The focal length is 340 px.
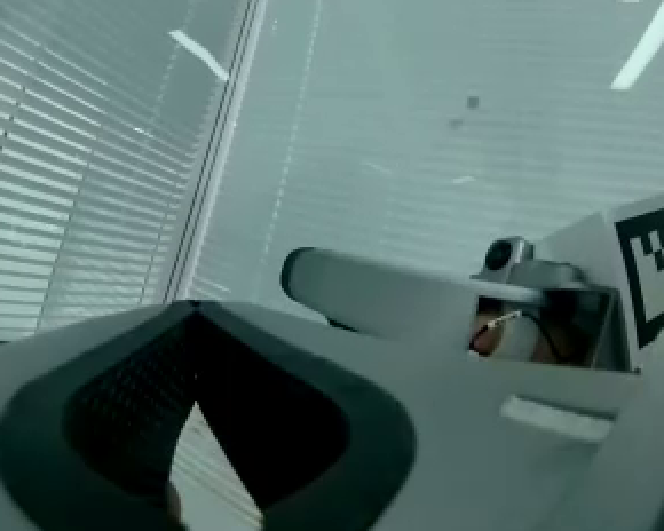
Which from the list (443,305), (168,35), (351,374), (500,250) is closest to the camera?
(351,374)

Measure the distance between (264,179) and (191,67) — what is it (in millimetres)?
277

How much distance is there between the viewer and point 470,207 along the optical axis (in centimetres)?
58.8

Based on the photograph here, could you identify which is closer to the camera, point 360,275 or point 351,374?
point 351,374

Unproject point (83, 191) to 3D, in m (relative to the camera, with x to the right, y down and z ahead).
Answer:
(-0.365, -0.091, 0.423)

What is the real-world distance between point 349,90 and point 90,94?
1.597 ft

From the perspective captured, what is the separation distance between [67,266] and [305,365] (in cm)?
52.4

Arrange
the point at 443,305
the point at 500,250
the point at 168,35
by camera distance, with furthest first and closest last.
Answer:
the point at 168,35, the point at 500,250, the point at 443,305

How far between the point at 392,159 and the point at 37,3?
2.032 feet

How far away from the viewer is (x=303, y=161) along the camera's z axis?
2.193 ft

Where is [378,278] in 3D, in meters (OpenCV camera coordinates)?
(0.019, 0.005, 0.150)

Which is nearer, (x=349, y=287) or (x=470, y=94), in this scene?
(x=349, y=287)

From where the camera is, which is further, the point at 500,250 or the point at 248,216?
the point at 248,216

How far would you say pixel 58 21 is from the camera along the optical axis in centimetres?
27.2

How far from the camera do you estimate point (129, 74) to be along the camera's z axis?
42.4 cm

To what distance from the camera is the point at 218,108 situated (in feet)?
2.186

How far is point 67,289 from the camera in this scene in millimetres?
452

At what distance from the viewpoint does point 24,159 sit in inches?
12.24

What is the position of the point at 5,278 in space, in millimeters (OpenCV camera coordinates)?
(-419, 55, 343)

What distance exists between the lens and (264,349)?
8.6cm

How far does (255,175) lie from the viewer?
27.39 inches

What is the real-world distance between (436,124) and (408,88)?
0.287 ft

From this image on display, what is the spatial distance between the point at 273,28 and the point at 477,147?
52.2cm
